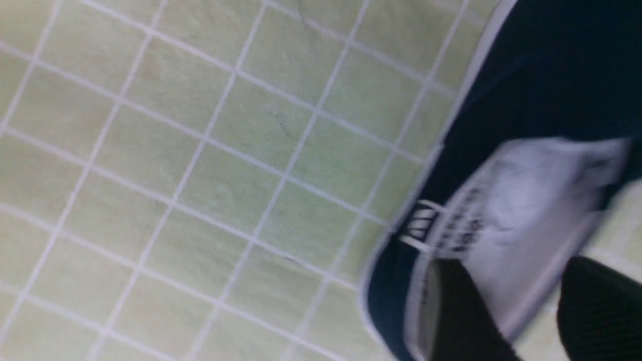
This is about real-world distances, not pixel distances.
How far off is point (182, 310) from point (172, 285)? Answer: Around 15 millimeters, point to point.
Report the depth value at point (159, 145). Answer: Maybe 243 millimeters.
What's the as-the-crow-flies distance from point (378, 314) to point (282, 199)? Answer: It's about 81 millimeters.
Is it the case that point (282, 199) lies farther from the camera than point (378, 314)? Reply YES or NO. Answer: YES
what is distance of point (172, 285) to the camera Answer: Around 250 millimeters.
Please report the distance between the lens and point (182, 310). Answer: About 251 millimeters from the camera.
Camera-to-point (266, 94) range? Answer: The depth is 245 millimeters.
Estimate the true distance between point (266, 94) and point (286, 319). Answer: Estimated: 125 millimeters.
